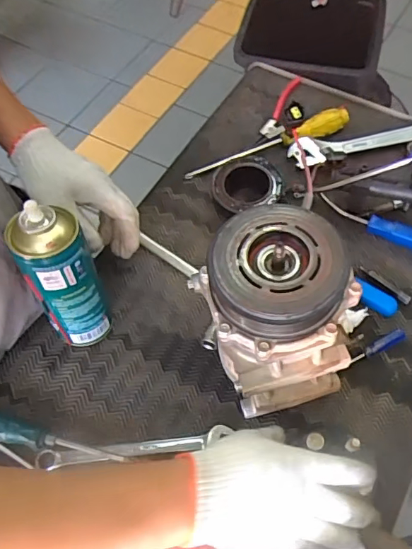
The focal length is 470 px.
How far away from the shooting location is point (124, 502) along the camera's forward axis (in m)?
0.311

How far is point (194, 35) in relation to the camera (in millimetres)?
2156

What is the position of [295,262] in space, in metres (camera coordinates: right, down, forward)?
(0.074, -0.009, 0.386)

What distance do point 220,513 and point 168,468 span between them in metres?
0.050

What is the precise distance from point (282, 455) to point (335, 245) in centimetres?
17.5

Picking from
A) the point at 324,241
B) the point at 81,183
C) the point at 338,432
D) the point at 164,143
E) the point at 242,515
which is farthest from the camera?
the point at 164,143

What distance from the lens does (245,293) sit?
0.360 metres

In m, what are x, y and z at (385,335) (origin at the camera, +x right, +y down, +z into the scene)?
(0.209, 0.071, 0.530)

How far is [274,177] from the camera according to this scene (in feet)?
2.145

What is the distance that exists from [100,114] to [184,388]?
5.724 ft

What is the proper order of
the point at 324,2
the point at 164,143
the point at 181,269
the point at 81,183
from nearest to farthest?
the point at 81,183 → the point at 181,269 → the point at 324,2 → the point at 164,143

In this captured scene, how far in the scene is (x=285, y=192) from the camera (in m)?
0.663

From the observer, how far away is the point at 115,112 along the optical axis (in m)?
1.948

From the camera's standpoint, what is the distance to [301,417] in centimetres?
49.2

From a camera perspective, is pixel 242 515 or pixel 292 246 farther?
pixel 292 246

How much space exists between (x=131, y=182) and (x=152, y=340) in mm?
1364

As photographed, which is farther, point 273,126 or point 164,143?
point 164,143

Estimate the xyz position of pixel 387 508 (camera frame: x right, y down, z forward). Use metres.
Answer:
(0.179, 0.231, 0.431)

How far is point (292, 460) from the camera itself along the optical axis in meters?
0.360

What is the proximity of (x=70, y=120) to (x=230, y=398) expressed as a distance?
1.721 m

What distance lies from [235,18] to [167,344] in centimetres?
211.9

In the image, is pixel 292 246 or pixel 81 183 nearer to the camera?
pixel 292 246

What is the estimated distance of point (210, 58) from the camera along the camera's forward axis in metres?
2.147
